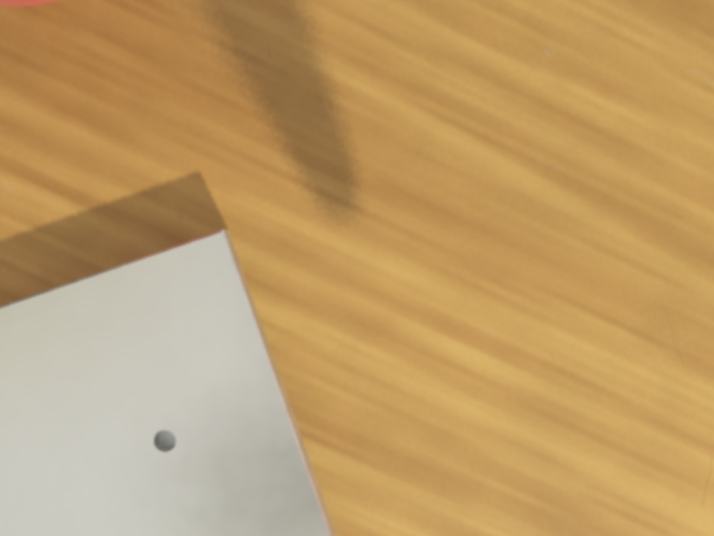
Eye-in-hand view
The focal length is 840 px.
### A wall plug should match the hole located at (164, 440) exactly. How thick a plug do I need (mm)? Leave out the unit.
5

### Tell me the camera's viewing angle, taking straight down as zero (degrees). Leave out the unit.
2

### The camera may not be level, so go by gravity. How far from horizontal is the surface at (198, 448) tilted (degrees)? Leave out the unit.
0

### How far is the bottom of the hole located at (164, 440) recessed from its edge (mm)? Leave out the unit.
4

